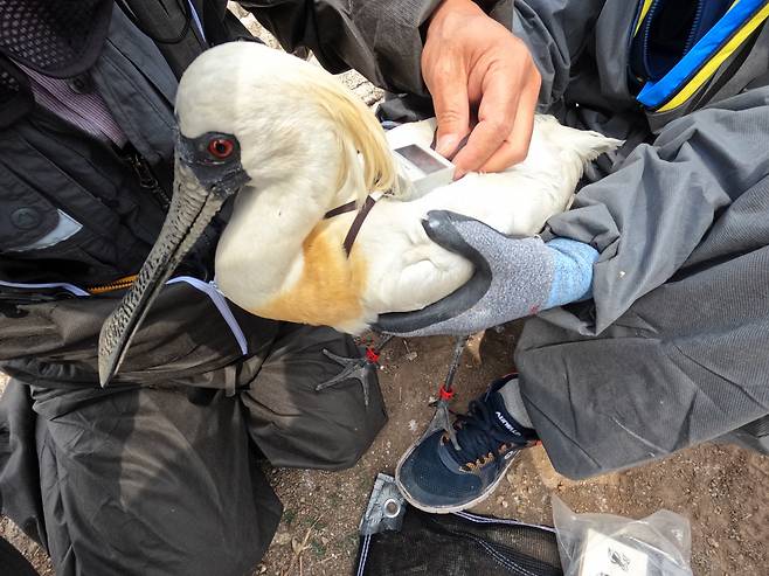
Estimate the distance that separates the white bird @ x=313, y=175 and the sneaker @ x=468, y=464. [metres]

0.45 metres.

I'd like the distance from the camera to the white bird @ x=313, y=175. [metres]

0.56 metres.

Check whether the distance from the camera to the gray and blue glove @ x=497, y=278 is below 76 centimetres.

Yes.

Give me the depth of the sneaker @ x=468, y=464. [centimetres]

85 centimetres.

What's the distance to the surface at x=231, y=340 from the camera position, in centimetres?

77 centimetres.

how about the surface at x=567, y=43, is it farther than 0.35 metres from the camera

Yes.

